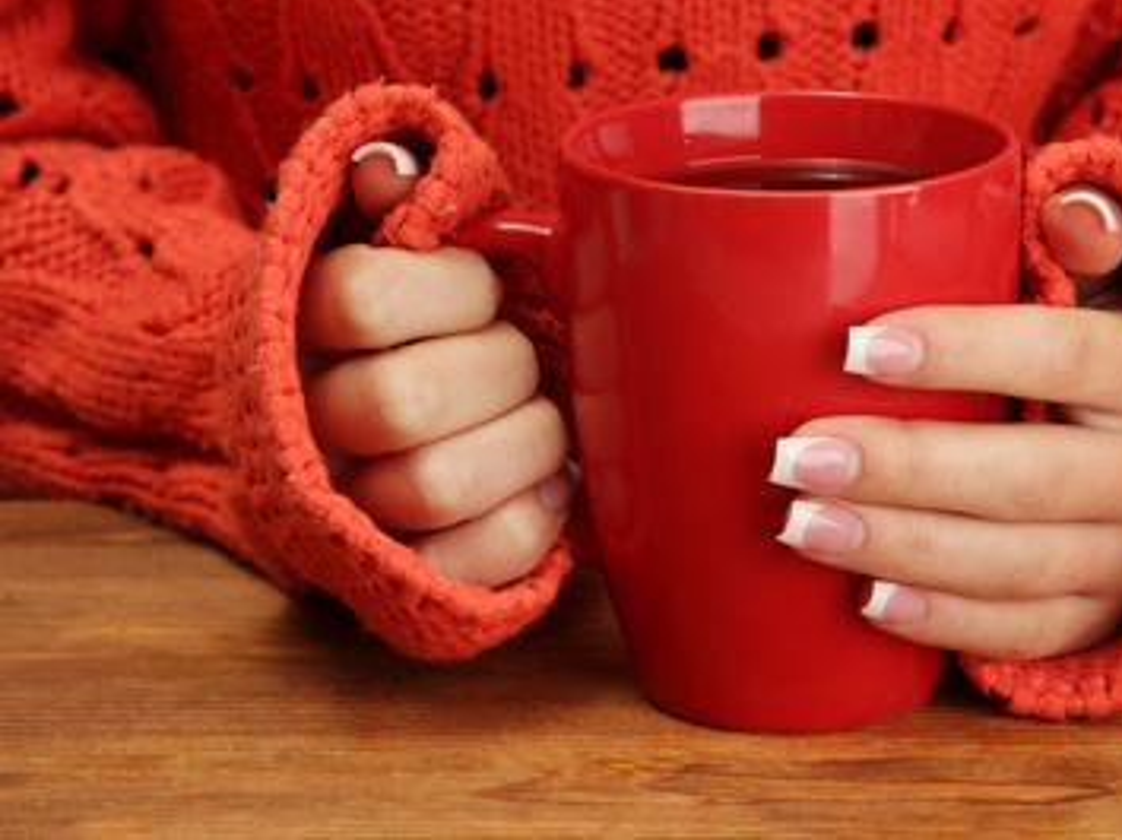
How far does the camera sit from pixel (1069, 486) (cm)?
46 cm

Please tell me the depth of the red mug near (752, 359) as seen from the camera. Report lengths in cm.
43 cm

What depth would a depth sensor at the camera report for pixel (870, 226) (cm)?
42 cm

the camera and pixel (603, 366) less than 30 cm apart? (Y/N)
N

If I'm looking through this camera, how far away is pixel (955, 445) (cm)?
44 cm

